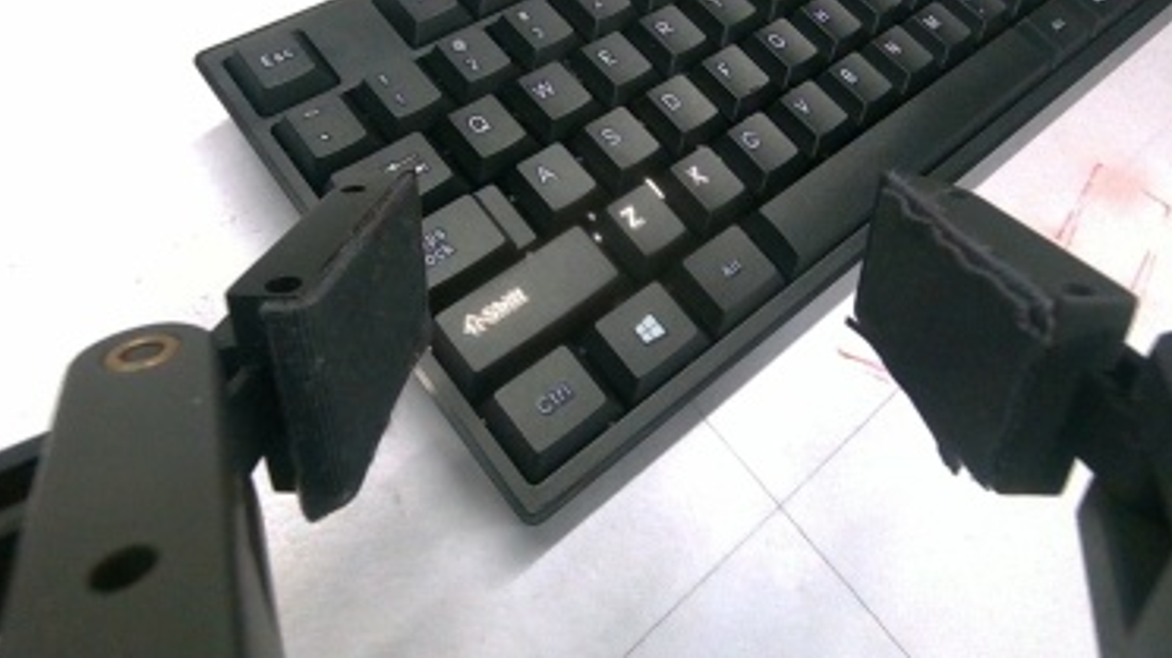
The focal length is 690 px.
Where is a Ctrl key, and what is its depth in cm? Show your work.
Location: (549, 410)
Opposite edges: (506, 447), (592, 378)
Size in pixels = sqrt((592 - 506)^2 + (447 - 378)^2) = 110 px
Real size: about 2.0 cm
Depth = focal length * real size / size in pixels = 690 * 2.0 / 110 = 12.5 cm
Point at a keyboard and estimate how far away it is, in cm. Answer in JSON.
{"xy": [650, 77], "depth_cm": 16.6}
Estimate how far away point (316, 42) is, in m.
0.156
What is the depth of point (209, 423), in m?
0.064
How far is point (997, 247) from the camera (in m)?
0.082
